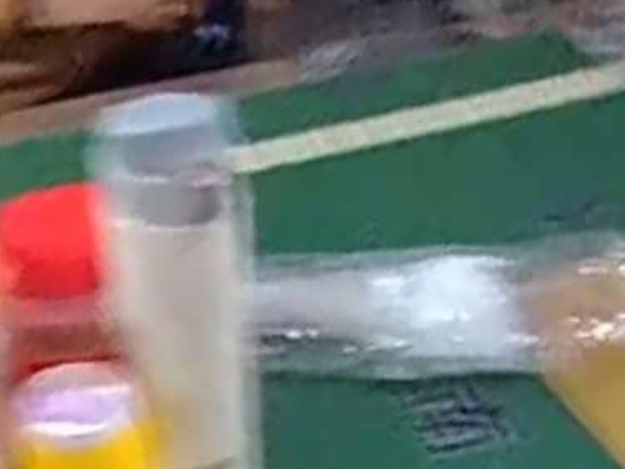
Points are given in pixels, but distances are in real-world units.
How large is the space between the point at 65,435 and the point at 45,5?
70.7 cm

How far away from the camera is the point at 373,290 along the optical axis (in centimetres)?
77.6

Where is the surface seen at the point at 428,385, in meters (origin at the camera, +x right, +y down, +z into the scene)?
(0.069, 0.090, 0.756)

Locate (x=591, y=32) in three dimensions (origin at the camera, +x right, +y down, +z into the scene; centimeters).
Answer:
(22.8, -16.6, 107.7)

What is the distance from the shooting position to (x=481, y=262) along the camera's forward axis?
0.800 meters

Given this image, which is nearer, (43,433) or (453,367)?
(43,433)

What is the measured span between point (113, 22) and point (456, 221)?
429mm

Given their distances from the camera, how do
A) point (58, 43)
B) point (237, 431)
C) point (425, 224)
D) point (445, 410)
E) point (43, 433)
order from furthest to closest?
point (425, 224)
point (58, 43)
point (445, 410)
point (237, 431)
point (43, 433)

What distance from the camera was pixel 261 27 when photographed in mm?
1463

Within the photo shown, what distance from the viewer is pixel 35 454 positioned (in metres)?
0.588

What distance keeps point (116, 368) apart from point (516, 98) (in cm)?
51.1

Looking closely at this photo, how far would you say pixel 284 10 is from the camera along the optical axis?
145.5 cm

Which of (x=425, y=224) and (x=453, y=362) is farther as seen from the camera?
(x=425, y=224)

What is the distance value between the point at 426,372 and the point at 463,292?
5.3 cm

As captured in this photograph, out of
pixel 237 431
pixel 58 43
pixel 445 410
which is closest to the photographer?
pixel 237 431

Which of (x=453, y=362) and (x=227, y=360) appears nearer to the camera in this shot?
(x=227, y=360)

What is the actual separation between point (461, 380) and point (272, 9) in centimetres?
80.6

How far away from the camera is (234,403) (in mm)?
652

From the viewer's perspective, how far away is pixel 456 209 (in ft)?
4.509

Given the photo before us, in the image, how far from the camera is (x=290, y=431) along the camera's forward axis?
28.93 inches

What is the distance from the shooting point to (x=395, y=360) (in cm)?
76.2

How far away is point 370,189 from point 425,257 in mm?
681

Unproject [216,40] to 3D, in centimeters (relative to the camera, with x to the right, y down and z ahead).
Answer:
(-10.2, -20.5, 134.0)
